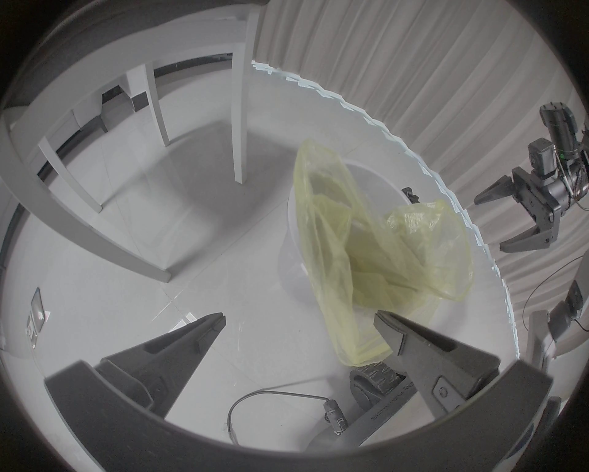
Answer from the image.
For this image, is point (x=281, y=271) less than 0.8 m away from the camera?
Yes
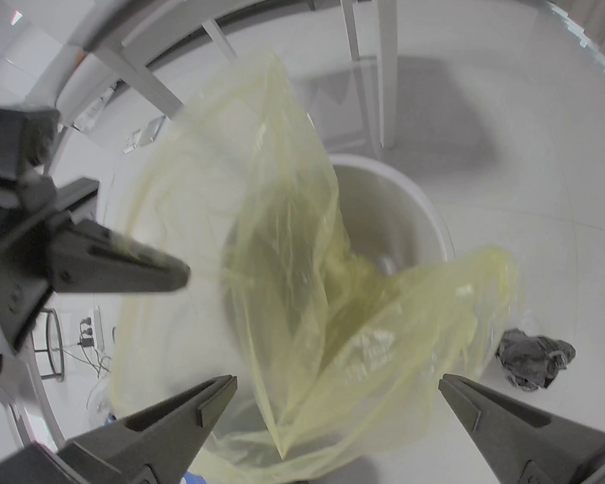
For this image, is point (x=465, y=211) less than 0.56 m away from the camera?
Yes
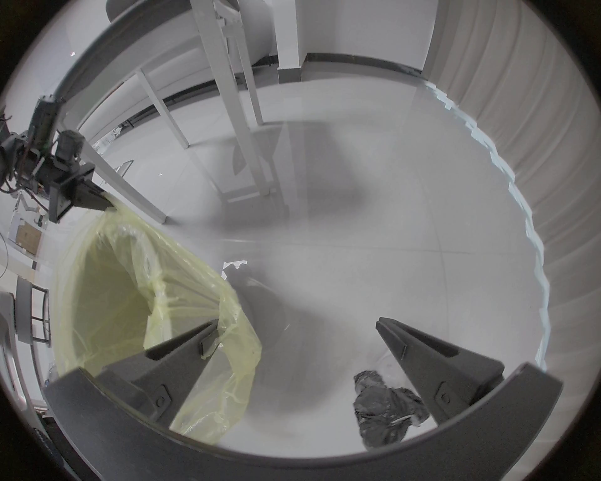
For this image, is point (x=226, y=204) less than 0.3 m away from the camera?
No
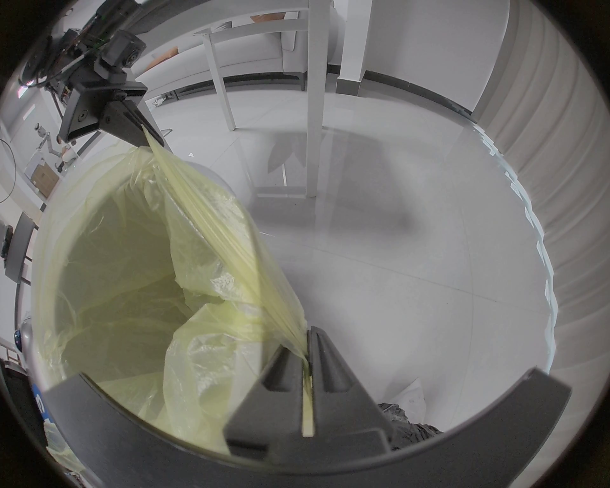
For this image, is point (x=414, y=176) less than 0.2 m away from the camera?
No
